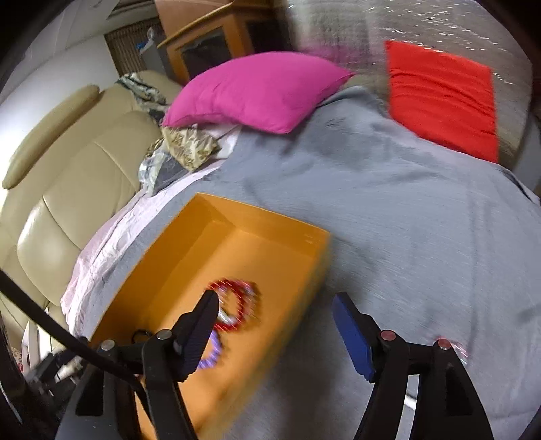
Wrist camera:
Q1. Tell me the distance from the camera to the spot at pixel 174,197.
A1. ~15.6 in.

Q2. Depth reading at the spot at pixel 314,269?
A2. ~7.0 in.

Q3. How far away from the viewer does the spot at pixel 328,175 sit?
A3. ~13.7 in.

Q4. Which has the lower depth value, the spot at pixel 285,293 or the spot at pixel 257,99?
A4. The spot at pixel 285,293.

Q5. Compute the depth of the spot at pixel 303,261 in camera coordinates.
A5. ~9.7 in.

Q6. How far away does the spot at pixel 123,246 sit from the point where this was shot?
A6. ~14.4 in.

